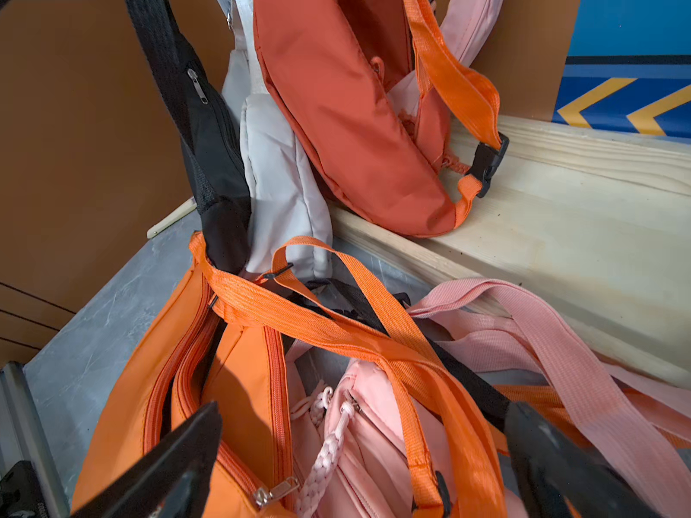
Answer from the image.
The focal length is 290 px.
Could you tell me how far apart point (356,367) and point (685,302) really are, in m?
About 0.308 metres
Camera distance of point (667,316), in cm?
About 24.8 centimetres
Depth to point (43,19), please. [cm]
About 44.7 centimetres
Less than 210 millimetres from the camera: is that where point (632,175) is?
No
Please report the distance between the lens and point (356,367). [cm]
About 26.1 centimetres
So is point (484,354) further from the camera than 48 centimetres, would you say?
No
